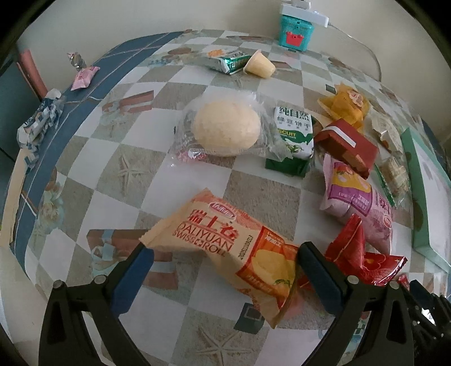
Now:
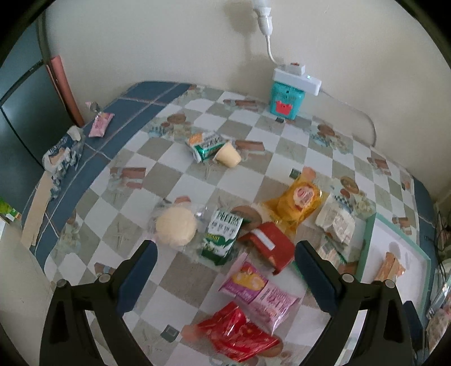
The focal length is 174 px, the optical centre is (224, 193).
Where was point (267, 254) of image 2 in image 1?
[353, 152]
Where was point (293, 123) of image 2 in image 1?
[306, 54]
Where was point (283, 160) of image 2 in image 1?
[313, 77]
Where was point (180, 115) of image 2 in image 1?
[184, 48]
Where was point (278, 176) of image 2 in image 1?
[316, 89]
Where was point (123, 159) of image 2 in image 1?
[119, 93]
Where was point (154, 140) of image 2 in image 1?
[158, 68]
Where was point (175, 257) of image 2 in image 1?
[229, 179]
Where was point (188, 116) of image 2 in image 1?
[193, 48]
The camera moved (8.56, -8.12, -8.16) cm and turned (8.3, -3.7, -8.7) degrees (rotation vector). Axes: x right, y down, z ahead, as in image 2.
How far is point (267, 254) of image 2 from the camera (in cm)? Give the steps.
In image 1: (353, 152)
Lens distortion: too large to triangulate
Estimated depth: about 21.2 cm
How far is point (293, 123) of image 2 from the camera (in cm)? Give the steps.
In image 1: (306, 54)
Lens distortion: too large to triangulate
Estimated depth: about 38.9 cm
